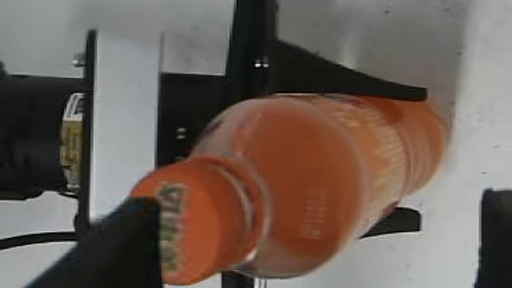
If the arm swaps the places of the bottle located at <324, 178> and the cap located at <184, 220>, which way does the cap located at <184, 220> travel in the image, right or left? right
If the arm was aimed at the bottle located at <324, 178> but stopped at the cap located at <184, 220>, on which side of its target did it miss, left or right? left
